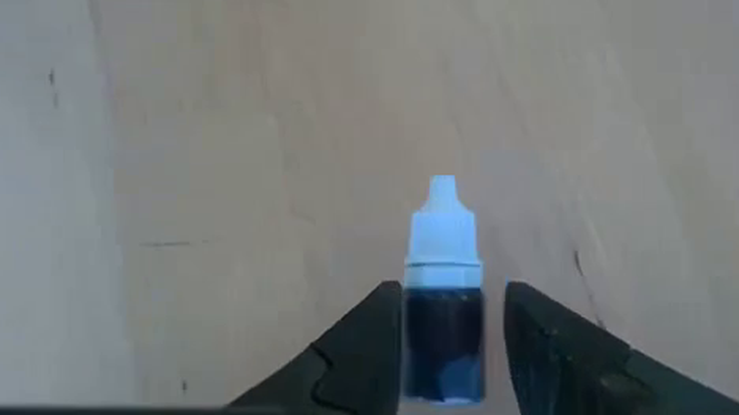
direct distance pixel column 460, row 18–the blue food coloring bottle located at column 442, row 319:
80 millimetres
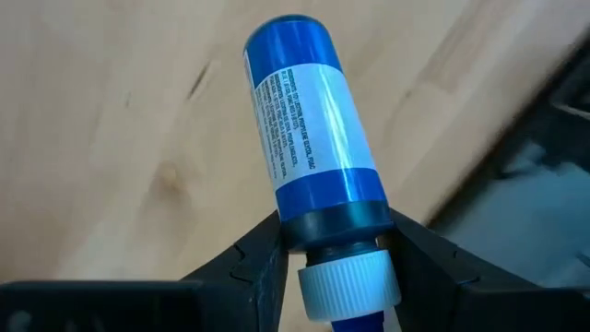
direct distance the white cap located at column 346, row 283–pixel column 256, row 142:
169 millimetres
